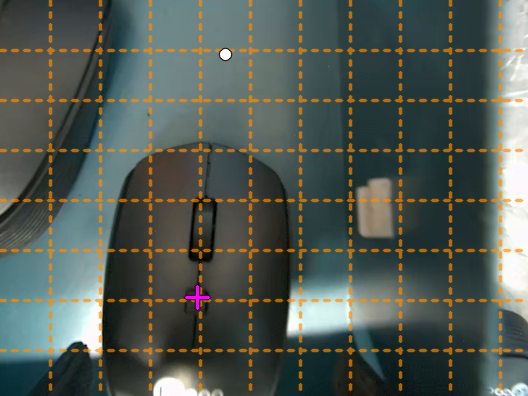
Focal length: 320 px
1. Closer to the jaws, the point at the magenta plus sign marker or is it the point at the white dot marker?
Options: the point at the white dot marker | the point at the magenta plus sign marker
the point at the magenta plus sign marker
